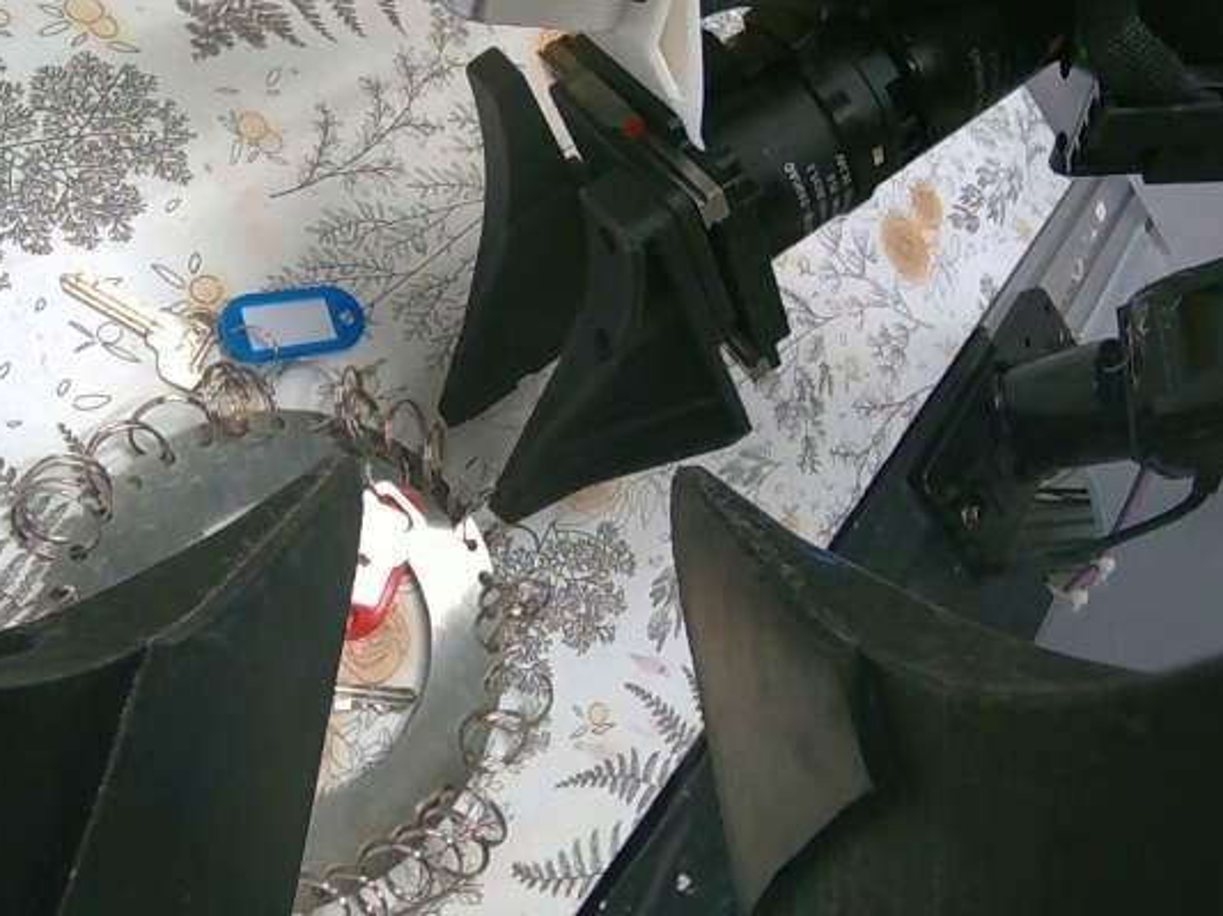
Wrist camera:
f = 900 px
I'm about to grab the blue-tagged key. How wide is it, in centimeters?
Roughly 2.2 centimeters.
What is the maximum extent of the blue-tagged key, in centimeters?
Roughly 4.7 centimeters.
